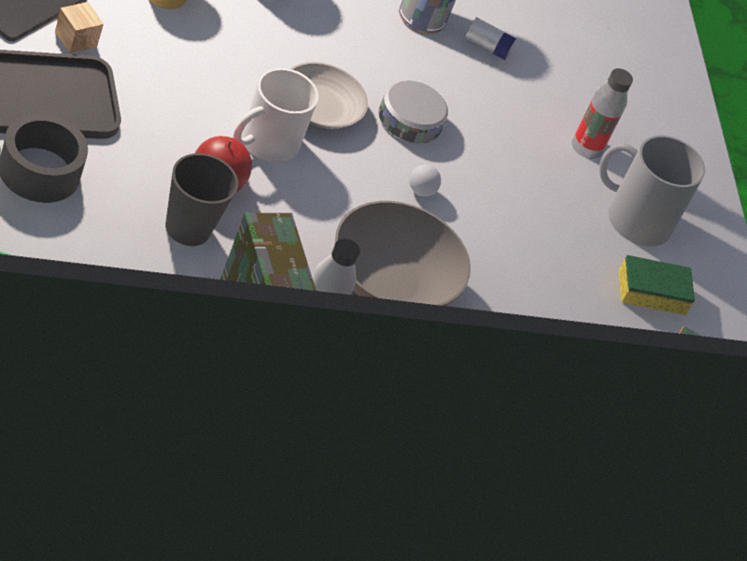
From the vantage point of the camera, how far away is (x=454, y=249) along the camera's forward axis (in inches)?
118.64

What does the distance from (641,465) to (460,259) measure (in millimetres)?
570

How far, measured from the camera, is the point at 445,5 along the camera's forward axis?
3.28m

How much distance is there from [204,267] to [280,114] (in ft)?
0.73

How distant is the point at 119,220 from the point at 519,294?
49.7cm

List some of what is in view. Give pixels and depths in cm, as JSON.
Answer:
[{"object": "can", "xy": [413, 111], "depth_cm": 315.6}, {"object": "ball", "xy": [425, 180], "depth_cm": 308.3}]

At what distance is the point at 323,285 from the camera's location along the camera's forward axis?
281.5cm

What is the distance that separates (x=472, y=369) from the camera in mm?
2355

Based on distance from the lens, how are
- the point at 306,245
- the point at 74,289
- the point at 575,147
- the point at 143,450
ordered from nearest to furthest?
the point at 74,289 → the point at 143,450 → the point at 306,245 → the point at 575,147

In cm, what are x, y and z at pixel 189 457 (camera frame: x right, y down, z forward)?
(-17.8, 17.1, 241.7)

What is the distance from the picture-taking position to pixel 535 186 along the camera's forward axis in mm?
3183

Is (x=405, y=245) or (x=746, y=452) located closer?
(x=746, y=452)

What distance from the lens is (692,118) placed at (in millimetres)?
3358

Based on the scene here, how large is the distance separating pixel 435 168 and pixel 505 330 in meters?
0.81

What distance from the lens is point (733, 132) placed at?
4666 mm

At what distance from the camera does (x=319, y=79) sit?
318.4 centimetres

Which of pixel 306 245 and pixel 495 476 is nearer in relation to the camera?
pixel 495 476

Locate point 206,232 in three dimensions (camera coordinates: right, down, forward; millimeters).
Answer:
(-195, -56, 2931)
